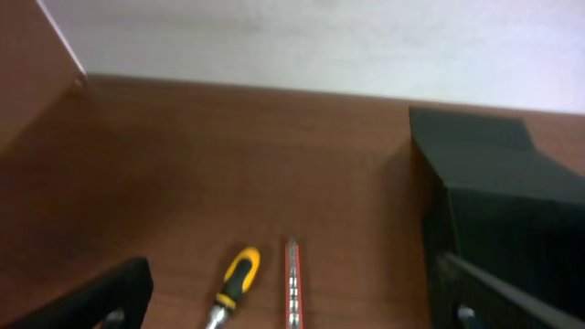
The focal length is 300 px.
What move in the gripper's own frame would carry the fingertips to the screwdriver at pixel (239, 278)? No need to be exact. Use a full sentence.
Getting the fingertips onto the screwdriver at pixel (239, 278) requires moving 6 cm to the left, 19 cm down and 17 cm forward.
